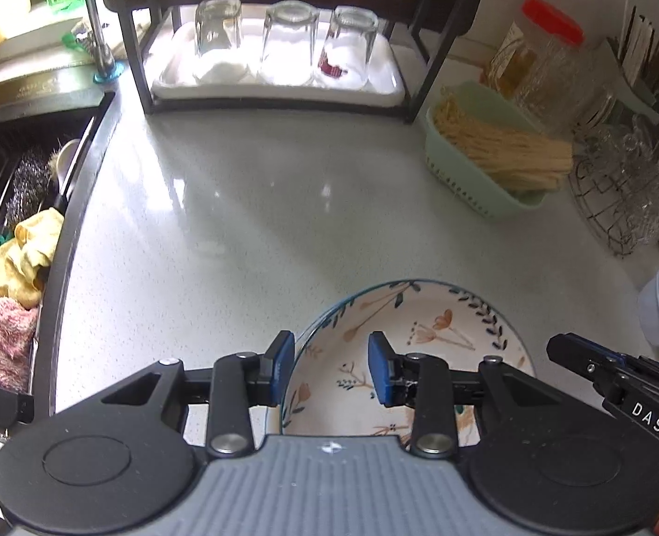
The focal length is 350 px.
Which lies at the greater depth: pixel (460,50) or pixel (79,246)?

Pixel (460,50) is further away.

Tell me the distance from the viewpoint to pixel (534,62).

It's about 301 millimeters away.

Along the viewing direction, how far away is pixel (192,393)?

The camera is 92 millimeters from pixel (192,393).

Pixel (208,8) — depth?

It's roughly 268 millimeters from the lens.

